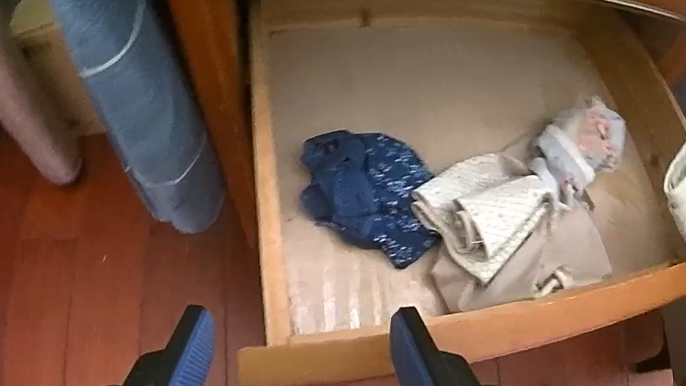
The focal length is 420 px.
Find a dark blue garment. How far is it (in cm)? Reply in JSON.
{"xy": [363, 194], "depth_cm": 26.3}
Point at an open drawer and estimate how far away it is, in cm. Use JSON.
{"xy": [480, 338], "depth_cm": 13.5}
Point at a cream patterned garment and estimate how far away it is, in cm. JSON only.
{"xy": [486, 207], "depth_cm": 23.6}
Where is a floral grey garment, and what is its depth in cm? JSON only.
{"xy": [583, 137], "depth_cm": 27.7}
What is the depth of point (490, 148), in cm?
31.9
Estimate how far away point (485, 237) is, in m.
0.229
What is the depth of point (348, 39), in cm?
36.4
